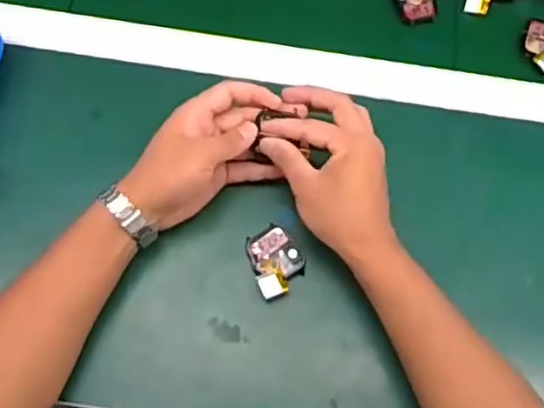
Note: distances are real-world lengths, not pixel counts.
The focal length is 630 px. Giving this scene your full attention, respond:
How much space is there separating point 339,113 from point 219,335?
19.6cm

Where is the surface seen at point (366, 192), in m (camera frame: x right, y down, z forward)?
(0.068, -0.008, 0.447)

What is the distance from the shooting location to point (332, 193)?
1.468ft

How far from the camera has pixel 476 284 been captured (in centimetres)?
54.5

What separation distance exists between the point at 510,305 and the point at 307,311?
0.593ft

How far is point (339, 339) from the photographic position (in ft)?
1.600

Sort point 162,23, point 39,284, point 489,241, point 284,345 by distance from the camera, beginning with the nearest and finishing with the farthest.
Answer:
1. point 39,284
2. point 284,345
3. point 489,241
4. point 162,23

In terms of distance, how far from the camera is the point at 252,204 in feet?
1.708

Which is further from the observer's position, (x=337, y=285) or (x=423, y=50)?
(x=423, y=50)

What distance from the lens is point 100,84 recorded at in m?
0.573

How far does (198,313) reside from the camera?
1.619 feet

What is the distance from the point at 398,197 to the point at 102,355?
0.919 feet

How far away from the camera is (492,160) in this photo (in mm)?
540

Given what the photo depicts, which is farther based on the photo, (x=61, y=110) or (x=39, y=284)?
(x=61, y=110)

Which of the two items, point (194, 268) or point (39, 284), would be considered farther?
point (194, 268)

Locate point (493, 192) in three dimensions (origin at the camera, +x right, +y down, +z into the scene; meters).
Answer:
(0.192, -0.010, 0.543)

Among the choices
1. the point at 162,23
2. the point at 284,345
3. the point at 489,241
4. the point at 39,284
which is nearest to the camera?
the point at 39,284

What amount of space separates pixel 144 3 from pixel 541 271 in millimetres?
439

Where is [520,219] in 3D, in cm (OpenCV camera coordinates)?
(21.4, 1.3, 53.7)

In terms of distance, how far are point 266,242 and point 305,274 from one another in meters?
0.041

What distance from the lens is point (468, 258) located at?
0.545 metres

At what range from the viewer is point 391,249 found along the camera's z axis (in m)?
0.441

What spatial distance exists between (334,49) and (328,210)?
0.238m
